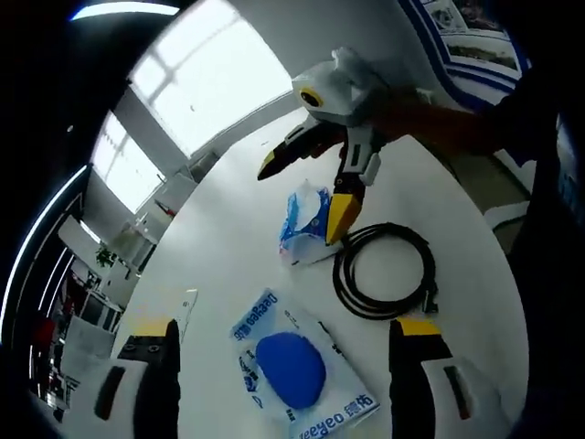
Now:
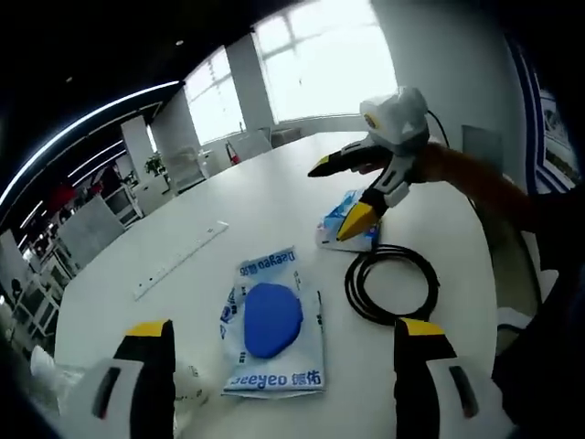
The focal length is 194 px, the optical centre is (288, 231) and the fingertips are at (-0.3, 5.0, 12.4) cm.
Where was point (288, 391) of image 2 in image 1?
[349, 424]
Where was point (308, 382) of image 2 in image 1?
[362, 407]
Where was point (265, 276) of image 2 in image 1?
[261, 330]
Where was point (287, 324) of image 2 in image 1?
[310, 366]
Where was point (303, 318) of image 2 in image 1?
[320, 354]
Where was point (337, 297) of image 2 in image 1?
[338, 314]
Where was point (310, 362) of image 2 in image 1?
[352, 389]
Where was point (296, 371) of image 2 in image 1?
[345, 403]
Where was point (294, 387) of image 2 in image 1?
[352, 417]
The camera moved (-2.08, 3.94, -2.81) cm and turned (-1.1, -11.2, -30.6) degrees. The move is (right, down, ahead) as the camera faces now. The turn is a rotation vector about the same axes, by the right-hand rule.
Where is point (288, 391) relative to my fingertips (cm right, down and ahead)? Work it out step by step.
Match in image 1: (349, 424)
Lens distortion: too large to triangulate
Depth by eye ≈ 13.4 cm
Right of the camera ≈ -0.1 cm
Down from the camera ≈ 14.8 cm
From the fingertips = (right, down, depth) - fingertips = (-0.1, 14.8, 13.4) - (-0.3, 5.0, 12.4) = (0.2, 9.8, 1.0) cm
Would closing now pinch that exact spot? no
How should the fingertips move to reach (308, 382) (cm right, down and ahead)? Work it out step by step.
Match in image 1: (362, 407)
Lens distortion: too large to triangulate
Depth by eye ≈ 14.0 cm
Right of the camera ≈ 1.8 cm
Down from the camera ≈ 14.1 cm
From the fingertips = (right, down, depth) - fingertips = (1.8, 14.1, 14.0) - (-0.3, 5.0, 12.4) = (2.1, 9.1, 1.6) cm
Would closing now pinch that exact spot? no
